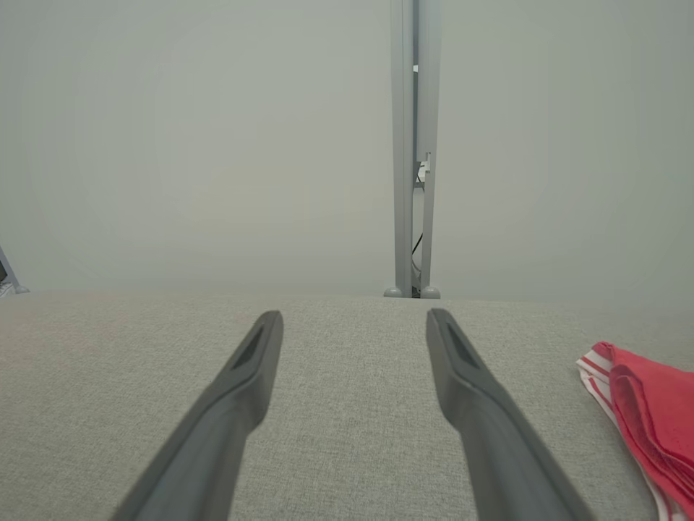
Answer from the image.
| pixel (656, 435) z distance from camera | 182 mm. |
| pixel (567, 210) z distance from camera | 616 mm. |
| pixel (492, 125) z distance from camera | 595 mm. |
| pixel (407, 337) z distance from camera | 338 mm. |
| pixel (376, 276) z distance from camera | 733 mm. |
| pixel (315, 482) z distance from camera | 198 mm. |
